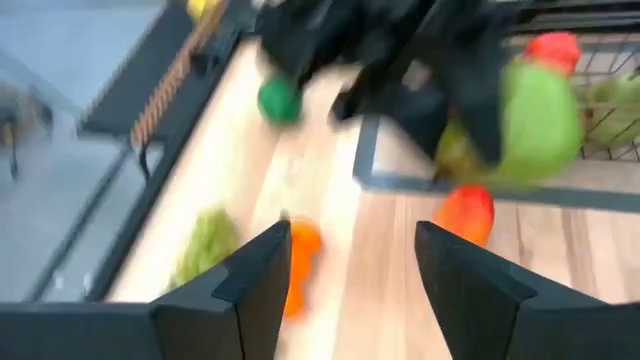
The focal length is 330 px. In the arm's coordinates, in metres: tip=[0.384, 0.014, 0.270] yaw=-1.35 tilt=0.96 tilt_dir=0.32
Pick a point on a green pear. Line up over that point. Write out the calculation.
Green pear: at (614, 93)
Where the gripper would land: (371, 351)
Offset right in the picture ~ 0.293 m
Offset up in the picture ~ 0.240 m
Picture right, in the arm's axes = (cos(yaw), sin(yaw)) = (cos(-1.35), sin(-1.35)) = (0.219, -0.976)
Picture up, in the arm's axes = (-sin(yaw), cos(yaw)) = (0.976, 0.219)
Move = offset right * picture right + offset up * picture up = 0.293 * (0.219, -0.976) + 0.240 * (0.976, 0.219) = (0.298, -0.233) m
New position = tip + move = (0.384, 0.014) + (0.298, -0.233) = (0.682, -0.219) m
Length of the move = sqrt(0.298**2 + (-0.233)**2) = 0.378 m
Lined up to begin with (within 0.02 m)? 0.378 >= 0.02, so no
